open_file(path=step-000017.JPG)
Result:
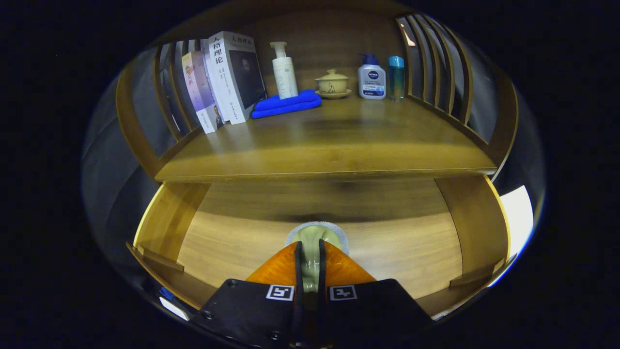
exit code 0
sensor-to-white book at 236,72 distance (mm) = 201
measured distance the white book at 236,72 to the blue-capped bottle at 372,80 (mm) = 279
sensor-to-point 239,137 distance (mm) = 214
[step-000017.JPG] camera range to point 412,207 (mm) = 217
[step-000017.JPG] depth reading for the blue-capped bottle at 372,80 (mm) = 259
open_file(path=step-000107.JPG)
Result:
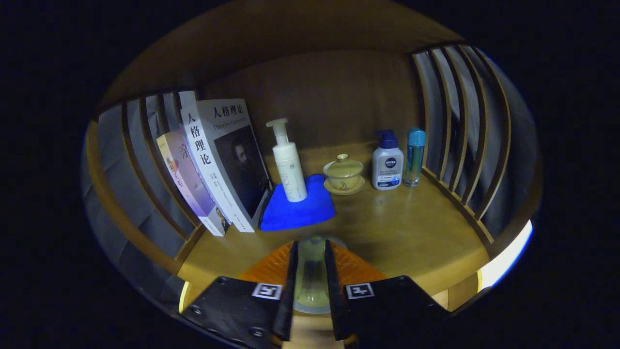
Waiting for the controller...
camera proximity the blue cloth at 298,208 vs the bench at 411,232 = bench
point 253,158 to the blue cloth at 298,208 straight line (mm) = 148
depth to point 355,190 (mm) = 307
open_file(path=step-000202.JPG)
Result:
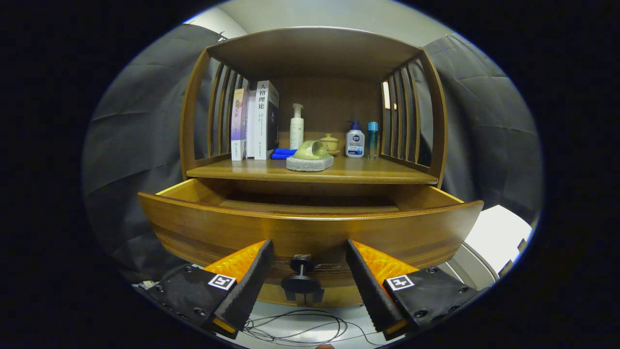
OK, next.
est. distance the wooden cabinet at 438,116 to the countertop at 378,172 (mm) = 202
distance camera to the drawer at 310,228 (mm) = 137
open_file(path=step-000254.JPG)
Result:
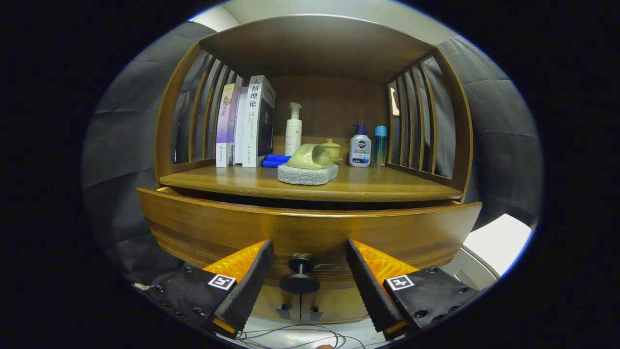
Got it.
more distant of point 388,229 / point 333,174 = point 333,174
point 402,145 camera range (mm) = 406
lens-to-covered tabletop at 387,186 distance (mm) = 221
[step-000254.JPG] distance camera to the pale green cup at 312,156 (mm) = 216
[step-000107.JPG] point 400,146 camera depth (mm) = 339
